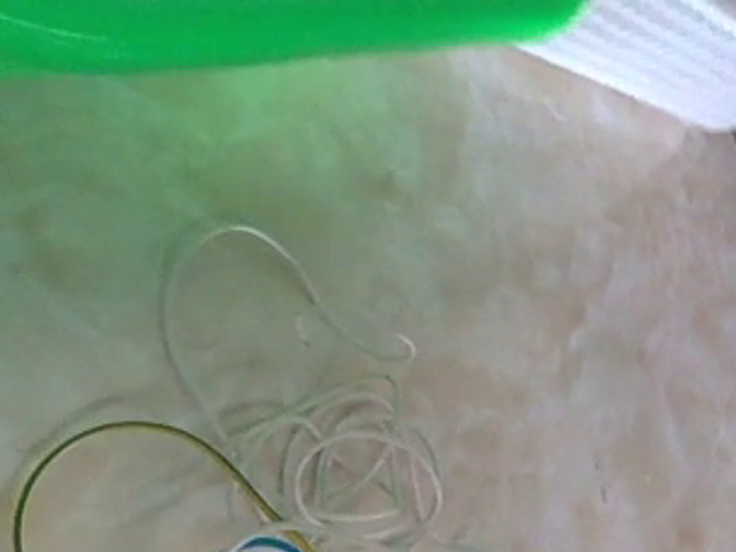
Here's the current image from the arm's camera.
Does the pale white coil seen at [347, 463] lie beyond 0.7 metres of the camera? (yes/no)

no

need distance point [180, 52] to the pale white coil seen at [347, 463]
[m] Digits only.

0.156

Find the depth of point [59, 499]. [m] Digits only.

0.225

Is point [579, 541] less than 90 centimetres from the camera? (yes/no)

yes

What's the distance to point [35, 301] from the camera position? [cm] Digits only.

23.7

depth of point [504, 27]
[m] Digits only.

0.245

